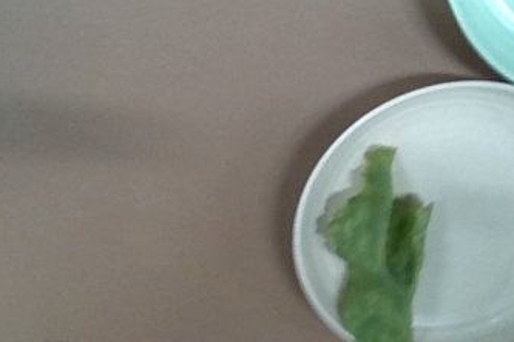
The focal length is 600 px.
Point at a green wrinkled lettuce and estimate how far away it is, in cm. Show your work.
Pixel: (378, 230)
Opposite edges: (328, 241), (424, 255)
Apparent size = sqrt((424 - 328)^2 + (255 - 241)^2) = 97 px
Physical size ≈ 5.9 cm
Depth = focal length * physical size / apparent size = 600 * 5.9 / 97 = 36.5 cm
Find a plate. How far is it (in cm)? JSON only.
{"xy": [513, 171], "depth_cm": 37.5}
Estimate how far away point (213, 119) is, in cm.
36.5
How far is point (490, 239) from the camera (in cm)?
39.3
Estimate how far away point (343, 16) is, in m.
0.34
